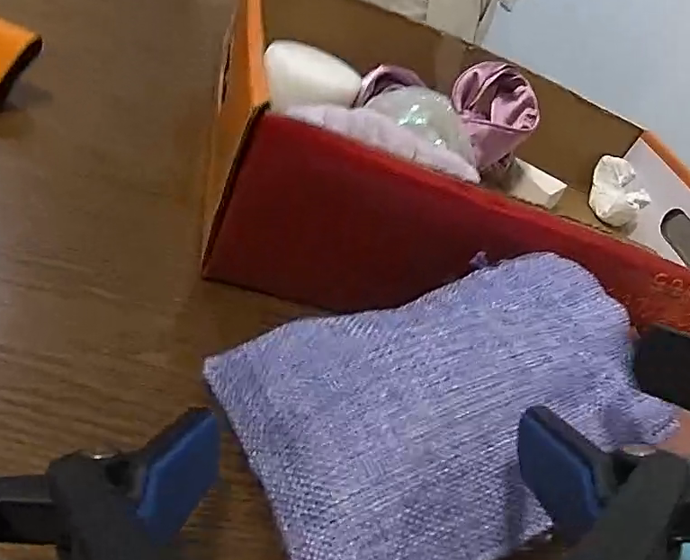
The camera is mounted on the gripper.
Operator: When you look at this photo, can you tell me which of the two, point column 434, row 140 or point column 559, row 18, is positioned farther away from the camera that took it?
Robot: Point column 559, row 18
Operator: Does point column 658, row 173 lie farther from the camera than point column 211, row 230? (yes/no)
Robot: Yes
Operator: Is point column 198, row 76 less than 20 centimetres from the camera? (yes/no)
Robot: No
